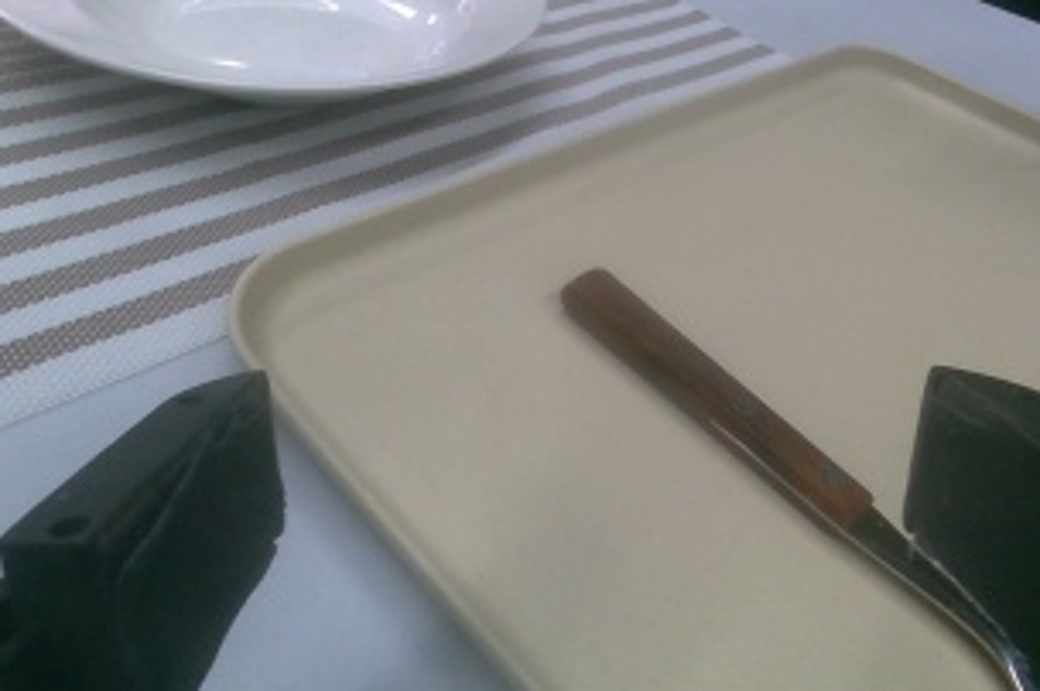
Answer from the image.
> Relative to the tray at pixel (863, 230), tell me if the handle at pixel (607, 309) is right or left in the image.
left
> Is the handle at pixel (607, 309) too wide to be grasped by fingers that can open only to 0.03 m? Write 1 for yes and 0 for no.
0
